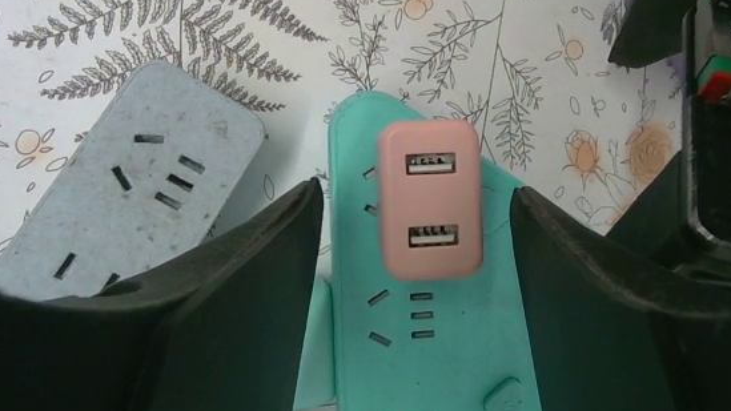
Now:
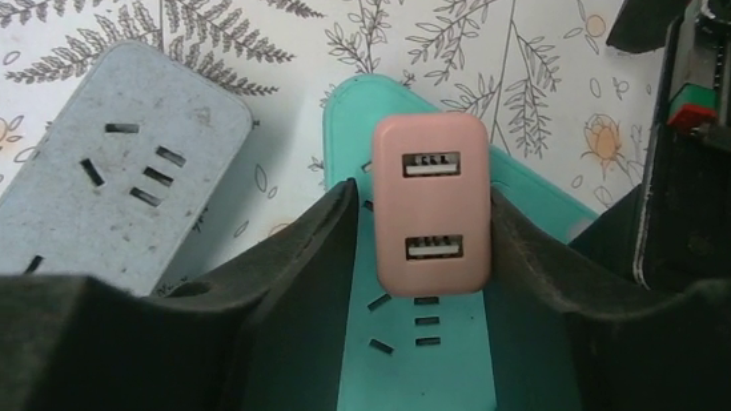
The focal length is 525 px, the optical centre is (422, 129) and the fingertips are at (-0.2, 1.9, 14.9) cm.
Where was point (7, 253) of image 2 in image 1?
[44, 250]
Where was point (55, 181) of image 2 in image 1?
[88, 186]
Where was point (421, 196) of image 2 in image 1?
[421, 191]
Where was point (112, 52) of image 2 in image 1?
[141, 71]
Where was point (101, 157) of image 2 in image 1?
[130, 165]
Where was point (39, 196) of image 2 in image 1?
[74, 199]
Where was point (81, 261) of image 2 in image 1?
[110, 258]
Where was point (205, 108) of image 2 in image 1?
[223, 121]
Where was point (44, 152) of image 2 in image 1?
[80, 159]
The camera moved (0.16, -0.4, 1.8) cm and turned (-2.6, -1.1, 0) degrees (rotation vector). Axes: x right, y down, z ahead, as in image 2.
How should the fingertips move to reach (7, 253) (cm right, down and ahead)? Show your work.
Same point in image 1: (44, 250)
Lens distortion: small
With the camera's turn undone = (44, 250) rotated by (2.6, 1.1, 0) degrees = (62, 224)
Disparity in x = 62 - 7 = 55 px
Pixels from centre = 62 - 422 = -360 px
Depth = (focal length * move right - pixels from centre * move ahead) / disparity = (525 * 0.16 - (-360) * 1.8) / 55 = (84 - (-648)) / 55 = 732 / 55 = 13.3 cm
Right of the camera = (x - centre x) * depth / focal length = (7 - 422) * 13.3 / 525 = -10.5 cm
Down from the camera = (y - centre y) * depth / focal length = (253 - 129) * 13.3 / 525 = 3.1 cm
Offset = (right, down, depth) - fingertips = (-10.5, 3.1, 13.3) - (-0.2, 1.9, 14.9) = (-10.3, 1.2, -1.6) cm
Between the fingers? no
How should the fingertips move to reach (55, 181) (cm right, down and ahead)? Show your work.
Same point in image 1: (88, 186)
Lens distortion: small
With the camera's turn undone = (88, 186) rotated by (2.6, 1.1, 0) degrees = (103, 161)
Disparity in x = 103 - 55 = 48 px
Pixels from centre = 103 - 422 = -319 px
Depth = (focal length * move right - pixels from centre * move ahead) / disparity = (525 * 0.16 - (-319) * 1.8) / 48 = (84 - (-574.2)) / 48 = 658.2 / 48 = 13.7 cm
Right of the camera = (x - centre x) * depth / focal length = (55 - 422) * 13.7 / 525 = -9.6 cm
Down from the camera = (y - centre y) * depth / focal length = (181 - 129) * 13.7 / 525 = 1.4 cm
Offset = (right, down, depth) - fingertips = (-9.6, 1.4, 13.7) - (-0.2, 1.9, 14.9) = (-9.4, -0.5, -1.2) cm
Between the fingers? no
